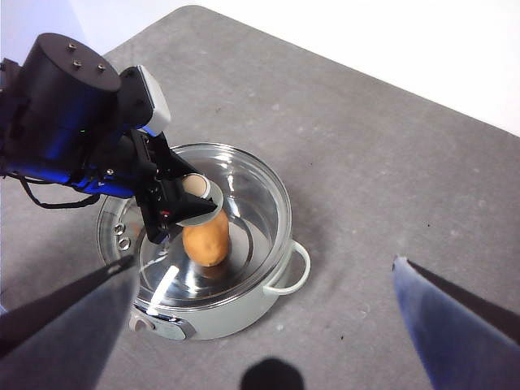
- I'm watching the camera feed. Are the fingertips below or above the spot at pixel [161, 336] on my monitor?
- In the camera image, the fingertips are above the spot at pixel [161, 336].
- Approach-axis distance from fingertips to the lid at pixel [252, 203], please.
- It's 37.9 centimetres.
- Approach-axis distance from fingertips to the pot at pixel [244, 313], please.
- It's 25.0 centimetres.
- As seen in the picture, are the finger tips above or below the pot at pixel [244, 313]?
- The finger tips appear above the pot at pixel [244, 313] in the picture.
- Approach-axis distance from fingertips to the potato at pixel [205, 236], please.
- It's 31.4 centimetres.
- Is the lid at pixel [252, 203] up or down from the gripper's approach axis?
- It's down.
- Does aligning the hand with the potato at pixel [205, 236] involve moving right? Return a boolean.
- false
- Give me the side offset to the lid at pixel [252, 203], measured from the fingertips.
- About 2.0 centimetres left.
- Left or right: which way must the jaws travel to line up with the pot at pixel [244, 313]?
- Should be left.
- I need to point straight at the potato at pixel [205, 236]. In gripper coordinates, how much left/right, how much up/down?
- You'd move 7.9 centimetres left and 15.4 centimetres down.
